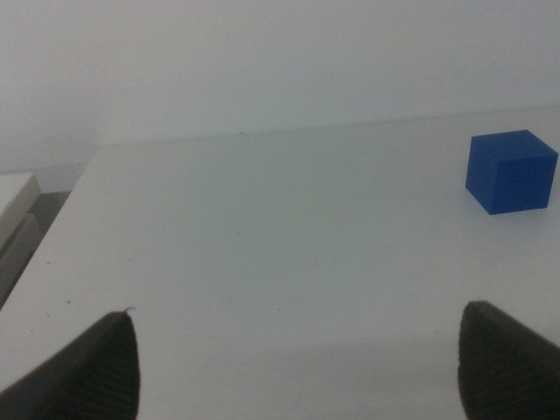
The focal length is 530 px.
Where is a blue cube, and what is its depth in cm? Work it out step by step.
Location: (512, 159)
Opposite edges: (507, 133), (515, 210)
Size in the image = sqrt((515 - 507)^2 + (210 - 133)^2) = 77 px
Real size ≈ 6.5 cm
Depth = focal length * real size / size in the image = 530 * 6.5 / 77 = 44.7 cm
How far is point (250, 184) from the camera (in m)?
0.511
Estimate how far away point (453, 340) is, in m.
0.326
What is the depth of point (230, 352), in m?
0.331
